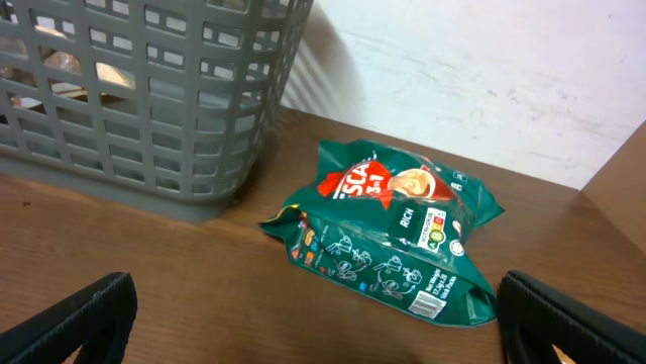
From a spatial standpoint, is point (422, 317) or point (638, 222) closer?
point (422, 317)

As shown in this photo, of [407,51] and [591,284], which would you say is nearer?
[591,284]

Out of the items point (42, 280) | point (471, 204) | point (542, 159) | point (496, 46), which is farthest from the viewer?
point (542, 159)

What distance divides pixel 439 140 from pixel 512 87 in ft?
0.488

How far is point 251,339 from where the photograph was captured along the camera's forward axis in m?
0.248

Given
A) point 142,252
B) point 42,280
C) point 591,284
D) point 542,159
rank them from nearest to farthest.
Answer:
point 42,280 < point 142,252 < point 591,284 < point 542,159

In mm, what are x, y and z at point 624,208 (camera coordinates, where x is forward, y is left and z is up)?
(576, -540, -50)

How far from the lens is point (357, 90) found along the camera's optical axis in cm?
59.0

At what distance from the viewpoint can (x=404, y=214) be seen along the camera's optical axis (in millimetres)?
288

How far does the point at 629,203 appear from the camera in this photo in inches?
22.46

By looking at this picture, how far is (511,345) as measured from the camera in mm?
88

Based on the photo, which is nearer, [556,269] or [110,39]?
[110,39]

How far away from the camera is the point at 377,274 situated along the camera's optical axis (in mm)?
283

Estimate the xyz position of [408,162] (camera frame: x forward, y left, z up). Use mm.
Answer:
(375, -101, 21)

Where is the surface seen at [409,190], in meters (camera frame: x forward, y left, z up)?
(0.326, -0.089, -0.010)

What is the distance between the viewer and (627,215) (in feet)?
1.866

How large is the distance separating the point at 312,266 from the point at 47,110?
0.802 feet

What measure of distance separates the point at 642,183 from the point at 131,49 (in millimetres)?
766

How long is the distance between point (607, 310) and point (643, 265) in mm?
189

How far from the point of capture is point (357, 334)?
274 millimetres

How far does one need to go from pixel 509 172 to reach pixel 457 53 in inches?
10.64

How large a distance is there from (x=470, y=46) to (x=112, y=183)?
1.788 ft

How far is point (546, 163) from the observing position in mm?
644
